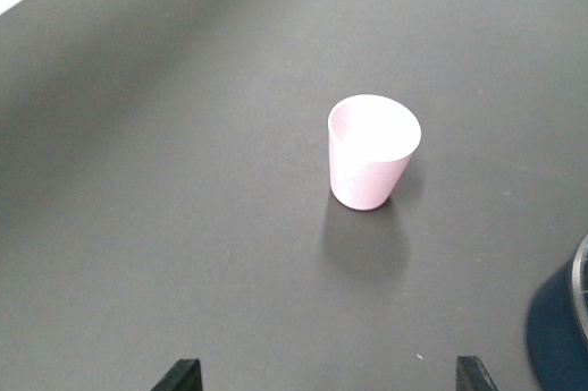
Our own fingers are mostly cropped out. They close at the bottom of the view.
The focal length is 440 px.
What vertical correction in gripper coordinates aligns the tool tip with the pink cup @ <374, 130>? 122 millimeters up
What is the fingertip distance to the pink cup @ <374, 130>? 269 millimeters
